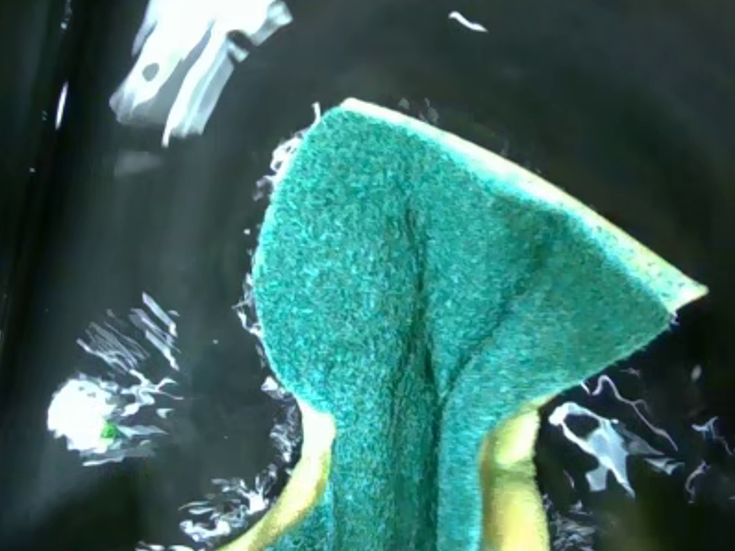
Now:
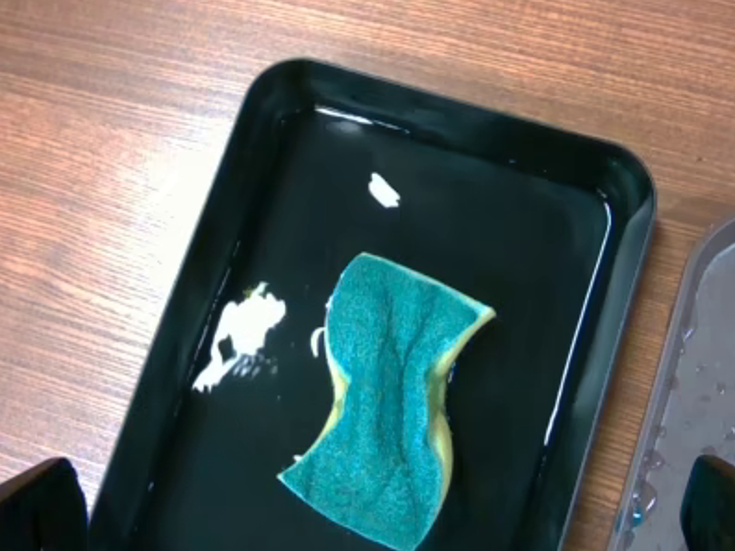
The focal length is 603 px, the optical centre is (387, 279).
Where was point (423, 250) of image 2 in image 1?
[503, 92]
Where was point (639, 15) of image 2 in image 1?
out of view
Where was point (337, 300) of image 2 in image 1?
[277, 243]
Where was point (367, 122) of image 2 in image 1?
out of view
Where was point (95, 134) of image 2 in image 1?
out of view
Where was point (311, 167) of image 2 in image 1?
out of view
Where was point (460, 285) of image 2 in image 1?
[592, 182]
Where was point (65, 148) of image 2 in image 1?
out of view
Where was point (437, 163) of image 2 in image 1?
out of view
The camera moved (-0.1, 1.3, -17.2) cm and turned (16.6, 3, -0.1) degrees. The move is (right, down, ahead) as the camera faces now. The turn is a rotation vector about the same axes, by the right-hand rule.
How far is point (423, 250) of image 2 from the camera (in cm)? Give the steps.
In image 1: (503, 92)
Lens distortion: small
With the camera's turn undone = (503, 92) rotated by (-16.6, -3, 0.1) degrees = (466, 273)
Parallax in x = 466 - 423 = 43 px
Pixels from centre = 466 - 387 = 79 px
Depth = (focal length * move right - pixels from centre * move ahead) / parallax = (603 * (-0.1) - 79 * (-17.2)) / 43 = (-60.3 - (-1358.8)) / 43 = 1298.5 / 43 = 30.2 cm
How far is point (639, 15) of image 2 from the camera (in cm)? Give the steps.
In image 1: out of view, so can't triangulate
Estimated depth ~ 30.8 cm
